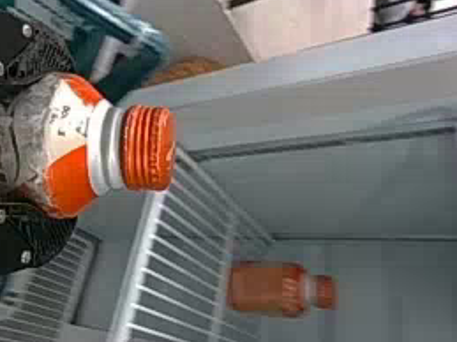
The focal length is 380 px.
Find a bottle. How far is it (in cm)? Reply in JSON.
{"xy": [272, 289], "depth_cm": 45.7}
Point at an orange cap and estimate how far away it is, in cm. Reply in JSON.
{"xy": [147, 154], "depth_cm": 16.6}
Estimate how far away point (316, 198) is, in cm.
50.2
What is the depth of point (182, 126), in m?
0.42
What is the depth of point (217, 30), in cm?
117.1
